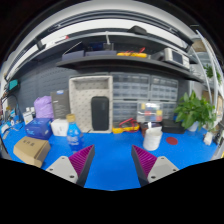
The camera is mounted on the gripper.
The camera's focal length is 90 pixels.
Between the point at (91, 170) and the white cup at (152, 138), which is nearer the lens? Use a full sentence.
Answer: In the comparison between the white cup at (152, 138) and the point at (91, 170), the closer to the camera is the point at (91, 170).
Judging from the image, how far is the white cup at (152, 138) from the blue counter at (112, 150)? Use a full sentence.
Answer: The blue counter at (112, 150) lies at a distance from the white cup at (152, 138) of about 20.2 cm.
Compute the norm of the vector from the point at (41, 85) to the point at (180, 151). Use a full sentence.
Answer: The point at (180, 151) lies at a distance from the point at (41, 85) of about 130.7 cm.
